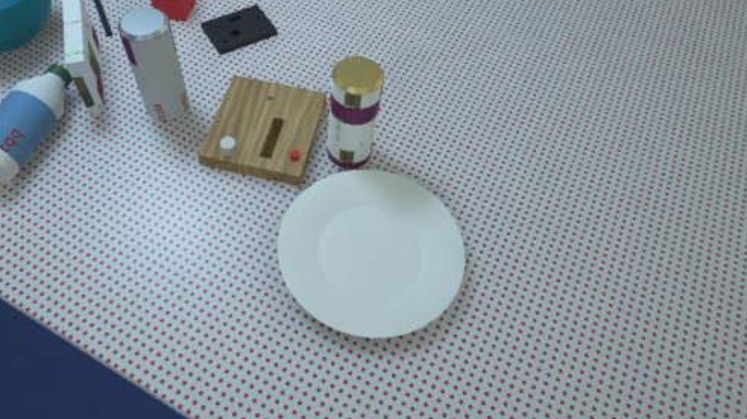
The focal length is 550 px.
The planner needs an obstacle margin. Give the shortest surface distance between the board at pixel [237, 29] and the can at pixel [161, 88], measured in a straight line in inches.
around 3.3 inches
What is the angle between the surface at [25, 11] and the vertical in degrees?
around 4°
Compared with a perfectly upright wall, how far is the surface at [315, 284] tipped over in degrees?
around 70°
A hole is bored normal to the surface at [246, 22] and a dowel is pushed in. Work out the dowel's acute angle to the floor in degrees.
around 89°
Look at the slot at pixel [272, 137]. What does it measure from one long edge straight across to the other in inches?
around 0.6 inches
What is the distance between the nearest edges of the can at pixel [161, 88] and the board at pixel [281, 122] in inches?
around 1.7 inches
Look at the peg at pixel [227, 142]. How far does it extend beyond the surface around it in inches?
around 0.5 inches
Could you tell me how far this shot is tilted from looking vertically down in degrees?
around 32°
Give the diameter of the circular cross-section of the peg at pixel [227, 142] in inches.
around 0.7 inches
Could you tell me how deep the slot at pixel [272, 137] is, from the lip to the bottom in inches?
around 0.7 inches
